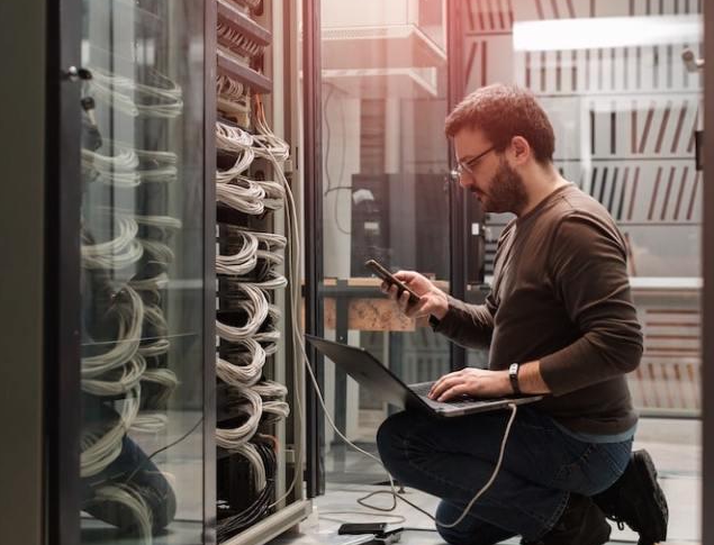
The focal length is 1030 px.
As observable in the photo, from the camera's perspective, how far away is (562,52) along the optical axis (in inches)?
255

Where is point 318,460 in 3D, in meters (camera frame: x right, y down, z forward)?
(-0.13, 0.64, 3.52)

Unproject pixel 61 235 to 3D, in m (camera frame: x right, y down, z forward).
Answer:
(-0.49, -0.06, 1.69)

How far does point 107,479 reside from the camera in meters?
1.97

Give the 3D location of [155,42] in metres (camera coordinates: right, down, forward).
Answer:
(-0.43, -0.49, 2.20)

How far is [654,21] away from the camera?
6393 mm

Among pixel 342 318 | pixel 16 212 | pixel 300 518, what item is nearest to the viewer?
pixel 16 212

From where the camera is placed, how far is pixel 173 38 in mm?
2279

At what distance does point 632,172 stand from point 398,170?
2.55 meters

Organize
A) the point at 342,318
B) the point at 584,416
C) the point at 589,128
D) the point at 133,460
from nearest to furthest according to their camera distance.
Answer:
1. the point at 133,460
2. the point at 584,416
3. the point at 342,318
4. the point at 589,128

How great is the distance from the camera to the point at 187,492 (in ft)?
7.65

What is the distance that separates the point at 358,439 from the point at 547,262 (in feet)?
6.57

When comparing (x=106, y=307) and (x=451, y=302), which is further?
(x=451, y=302)

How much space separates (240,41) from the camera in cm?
292

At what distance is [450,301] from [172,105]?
38.6 inches

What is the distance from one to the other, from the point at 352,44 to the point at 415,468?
2052mm

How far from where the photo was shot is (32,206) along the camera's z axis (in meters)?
1.68

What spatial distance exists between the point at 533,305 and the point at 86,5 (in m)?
1.26

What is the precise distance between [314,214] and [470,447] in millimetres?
1239

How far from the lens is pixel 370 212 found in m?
4.21

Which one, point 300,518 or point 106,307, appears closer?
point 106,307

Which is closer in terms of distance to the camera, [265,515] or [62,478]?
[62,478]

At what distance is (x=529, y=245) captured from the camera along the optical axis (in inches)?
99.3
